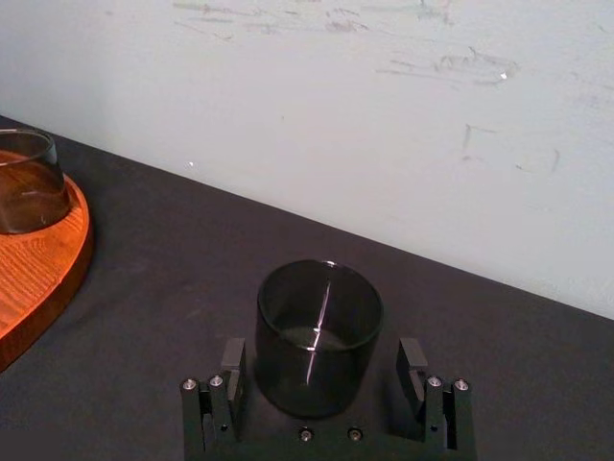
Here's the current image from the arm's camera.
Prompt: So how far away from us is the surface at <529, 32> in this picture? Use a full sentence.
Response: In this image, the depth of the surface at <529, 32> is roughly 0.246 meters.

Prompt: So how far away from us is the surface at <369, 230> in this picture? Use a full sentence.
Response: In this image, the depth of the surface at <369, 230> is roughly 0.370 meters.

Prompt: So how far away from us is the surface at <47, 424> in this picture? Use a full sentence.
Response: In this image, the depth of the surface at <47, 424> is roughly 0.189 meters.

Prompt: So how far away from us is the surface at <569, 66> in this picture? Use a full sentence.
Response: In this image, the depth of the surface at <569, 66> is roughly 0.248 meters.

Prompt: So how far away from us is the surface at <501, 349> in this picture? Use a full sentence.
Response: In this image, the depth of the surface at <501, 349> is roughly 0.273 meters.

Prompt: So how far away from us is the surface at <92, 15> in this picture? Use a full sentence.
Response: In this image, the depth of the surface at <92, 15> is roughly 0.367 meters.

